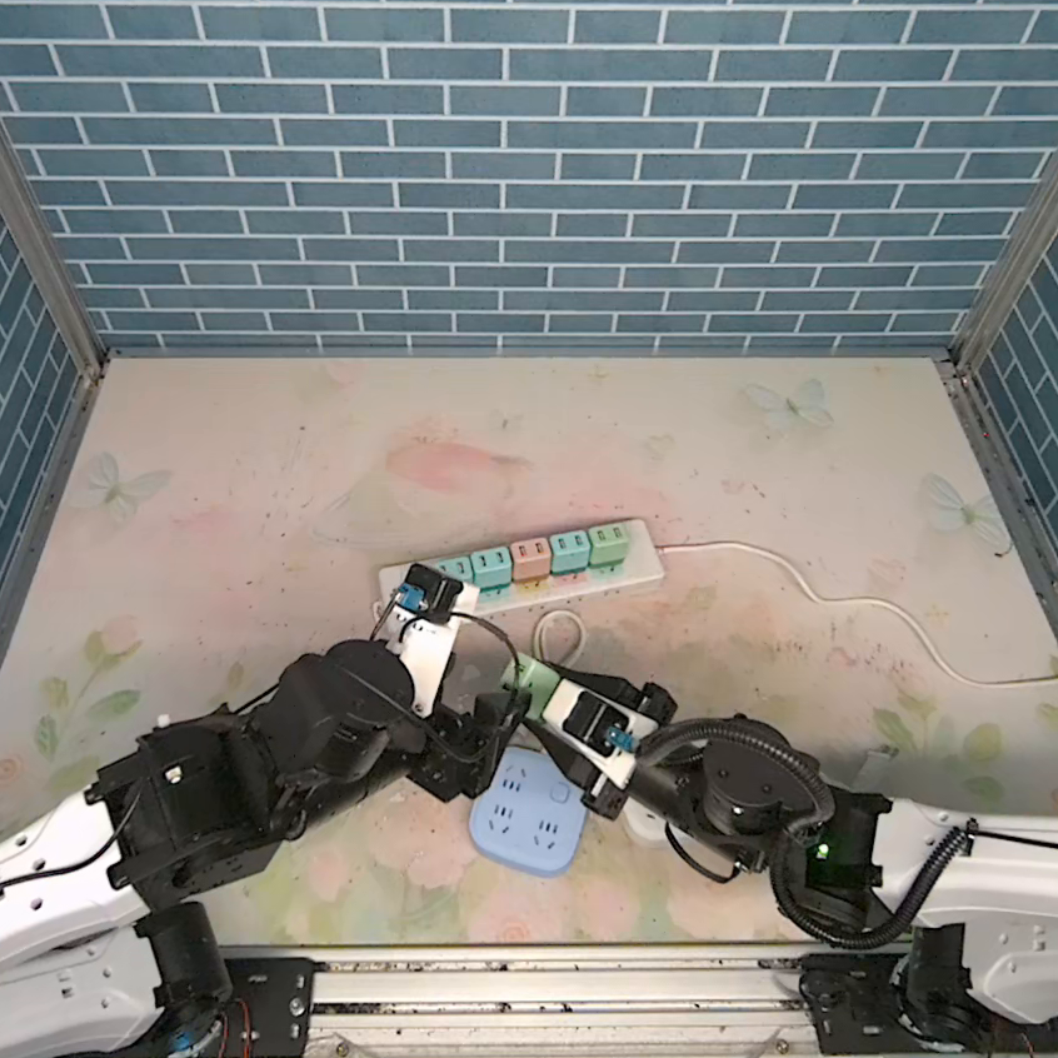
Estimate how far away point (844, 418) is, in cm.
119.0
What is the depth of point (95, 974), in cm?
60.7
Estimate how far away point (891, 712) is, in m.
0.93
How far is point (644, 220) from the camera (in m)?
1.11
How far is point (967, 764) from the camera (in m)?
0.89
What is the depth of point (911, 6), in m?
0.92
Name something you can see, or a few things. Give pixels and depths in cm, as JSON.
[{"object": "green plug adapter", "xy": [608, 545], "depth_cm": 96.6}, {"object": "pink plug adapter", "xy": [530, 559], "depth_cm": 95.0}]
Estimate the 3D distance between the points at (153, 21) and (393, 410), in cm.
50.6
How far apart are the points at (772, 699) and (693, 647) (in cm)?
9.2
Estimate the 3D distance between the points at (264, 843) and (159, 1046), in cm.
28.6
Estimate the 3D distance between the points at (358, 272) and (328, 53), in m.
0.29
